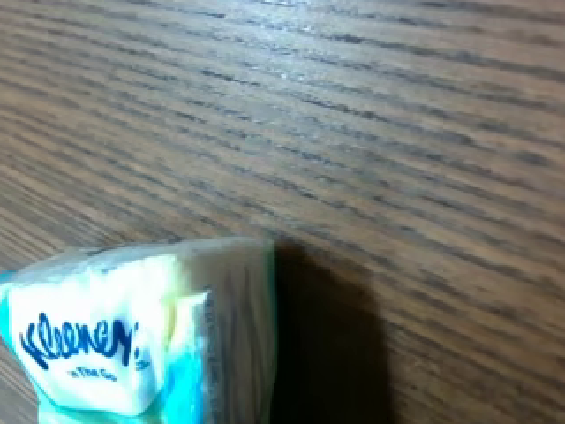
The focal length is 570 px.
Distance of the spot at pixel 96,325 from the lens?
1. 6.3 inches 2. 0.9 inches 3. 3.3 inches 4. 1.7 inches
-> 3
The spot at pixel 131,304: less than 2 inches from camera?
1. Yes 2. No
-> 2
Farther one, the spot at pixel 182,156 or the spot at pixel 497,27?
1. the spot at pixel 497,27 2. the spot at pixel 182,156
-> 2
